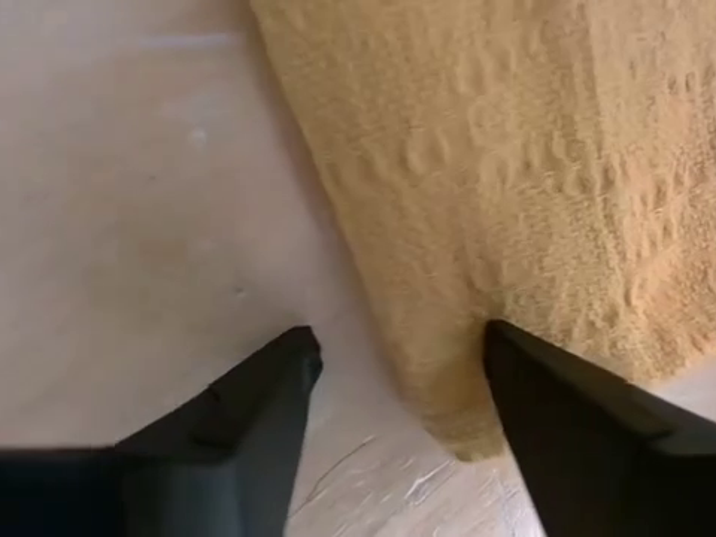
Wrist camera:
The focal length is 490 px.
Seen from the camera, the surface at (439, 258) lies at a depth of 109 millimeters.
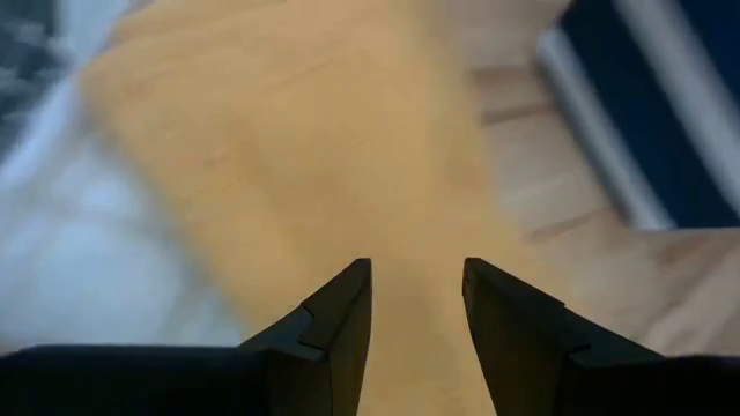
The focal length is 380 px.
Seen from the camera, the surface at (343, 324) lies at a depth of 67 millimeters.
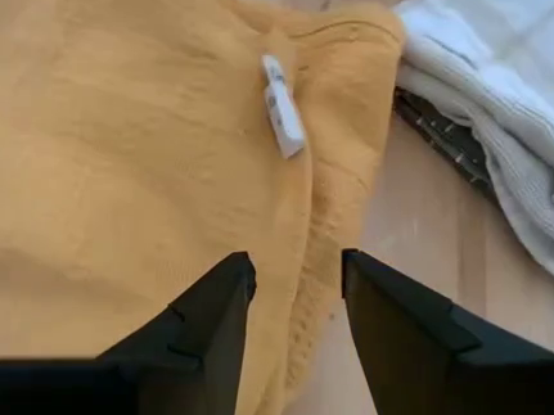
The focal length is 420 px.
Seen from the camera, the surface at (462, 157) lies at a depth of 238 millimeters.
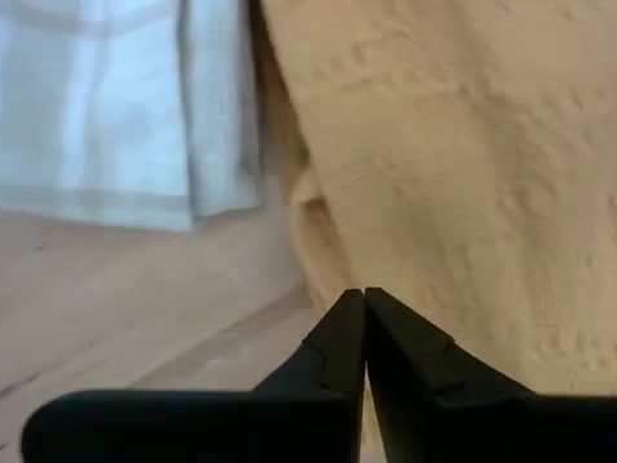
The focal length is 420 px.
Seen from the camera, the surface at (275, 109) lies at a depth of 165 millimeters.
